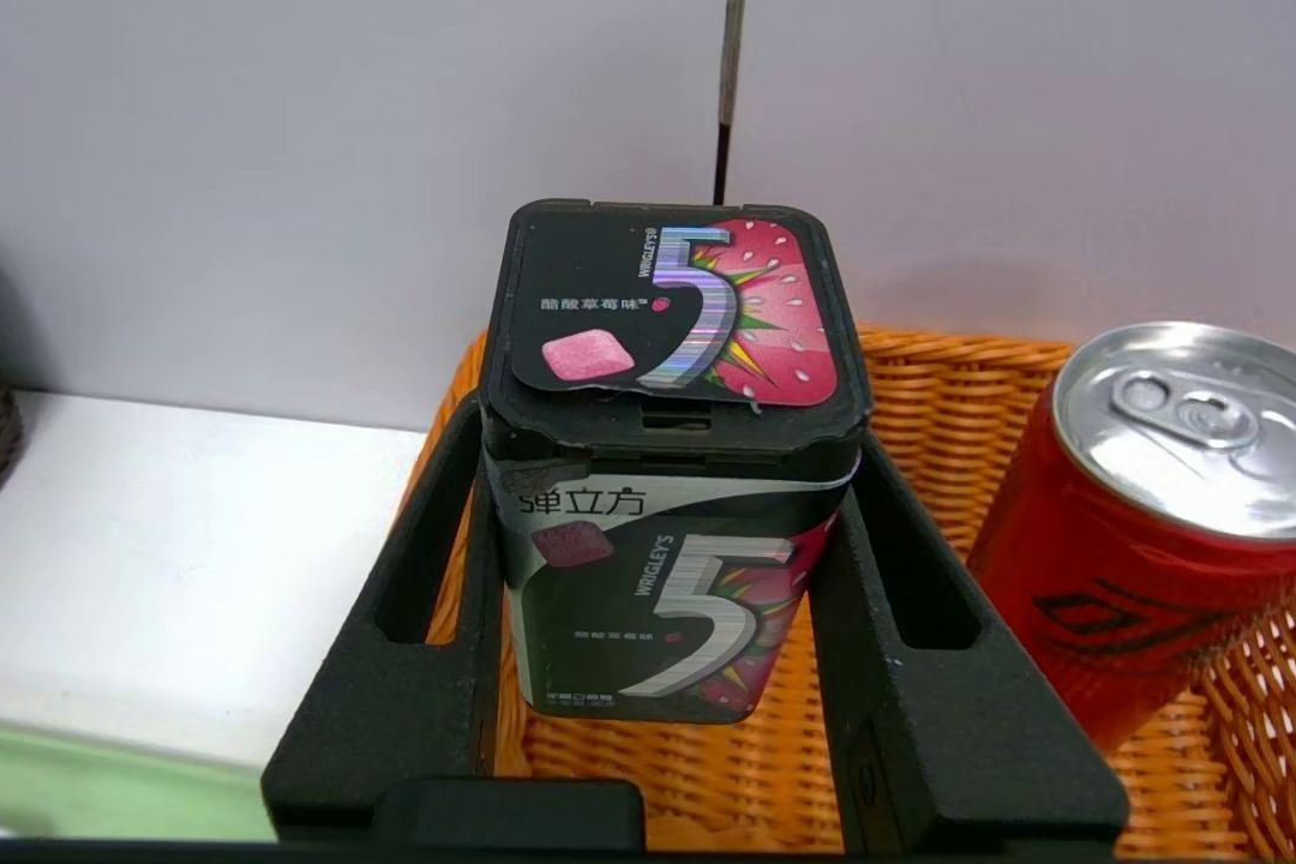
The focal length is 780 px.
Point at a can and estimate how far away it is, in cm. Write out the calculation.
Location: (1161, 516)
Opposite edges: (1056, 377), (1264, 615)
Apparent size = √((1264 - 1056)² + (615 - 377)²) = 316 px
True size ≈ 5.8 cm
Depth = focal length · true size / apparent size = 780 · 5.8 / 316 = 14.3 cm
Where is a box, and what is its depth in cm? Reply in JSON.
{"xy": [667, 480], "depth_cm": 9.1}
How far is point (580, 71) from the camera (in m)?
0.226
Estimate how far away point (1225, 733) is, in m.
0.248
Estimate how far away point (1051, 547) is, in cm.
16.2
